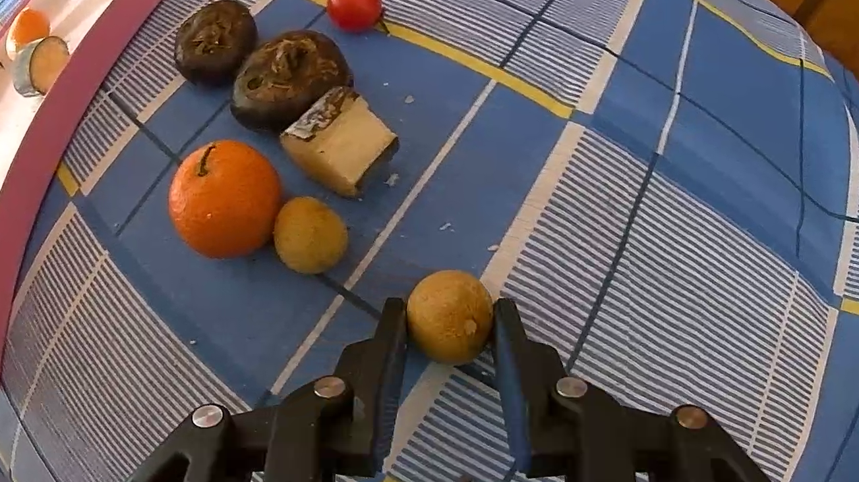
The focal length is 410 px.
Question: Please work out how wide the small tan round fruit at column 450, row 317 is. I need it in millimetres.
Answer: Approx. 24 millimetres.

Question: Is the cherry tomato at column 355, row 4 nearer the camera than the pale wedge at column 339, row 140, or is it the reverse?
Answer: The pale wedge.

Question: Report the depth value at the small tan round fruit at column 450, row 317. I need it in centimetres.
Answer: Approx. 10.8 centimetres.

